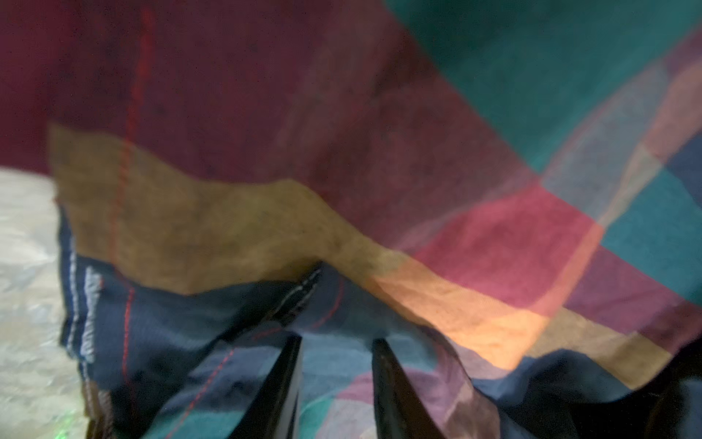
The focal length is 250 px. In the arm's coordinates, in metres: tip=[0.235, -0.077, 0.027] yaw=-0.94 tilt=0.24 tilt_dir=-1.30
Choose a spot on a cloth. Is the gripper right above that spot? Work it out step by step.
Cloth: at (162, 90)
Going straight down, the gripper lands at: (328, 323)
Error right in the image ~ -0.037 m
Error up in the image ~ 0.084 m
Image right, in the arm's axes = (cos(yaw), sin(yaw)) = (cos(-0.94), sin(-0.94)) = (0.590, -0.808)
Image up, in the arm's axes = (-sin(yaw), cos(yaw)) = (0.808, 0.590)
Move = error right * image right + error up * image up = -0.037 * (0.590, -0.808) + 0.084 * (0.808, 0.590) = (0.046, 0.079) m
Goal = tip + move = (0.235, -0.077) + (0.046, 0.079) = (0.281, 0.002) m
Distance to move = sqrt(0.046**2 + 0.079**2) = 0.091 m
Lined up (within 0.02 m)? 0.091 >= 0.02, so no
